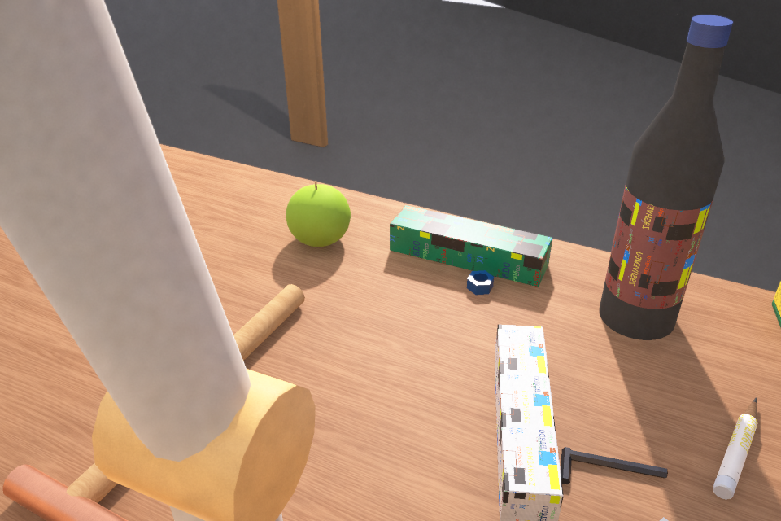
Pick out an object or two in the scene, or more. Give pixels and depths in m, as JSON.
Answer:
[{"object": "nut", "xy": [480, 282], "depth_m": 0.738}]

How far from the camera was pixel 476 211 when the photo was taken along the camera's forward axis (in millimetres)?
2686

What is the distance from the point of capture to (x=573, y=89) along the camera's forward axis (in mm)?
3720

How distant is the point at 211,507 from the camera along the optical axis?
12.36 inches

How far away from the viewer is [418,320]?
709 mm

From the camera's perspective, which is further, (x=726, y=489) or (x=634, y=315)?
(x=634, y=315)

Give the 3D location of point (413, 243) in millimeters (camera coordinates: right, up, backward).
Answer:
(27, 19, -793)

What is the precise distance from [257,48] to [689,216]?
4119 millimetres

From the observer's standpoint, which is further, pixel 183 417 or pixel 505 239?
pixel 505 239

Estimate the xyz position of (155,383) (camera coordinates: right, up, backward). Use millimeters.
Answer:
(-94, -49, -274)

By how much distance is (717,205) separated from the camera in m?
2.71

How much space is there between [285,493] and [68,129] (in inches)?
9.08

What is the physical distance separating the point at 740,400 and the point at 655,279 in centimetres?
12.9

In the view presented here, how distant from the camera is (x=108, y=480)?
1.730 feet

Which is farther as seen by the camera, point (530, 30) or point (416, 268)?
point (530, 30)

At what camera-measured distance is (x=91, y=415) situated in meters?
0.61

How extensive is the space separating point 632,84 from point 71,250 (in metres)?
3.96

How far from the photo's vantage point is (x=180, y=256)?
0.821ft
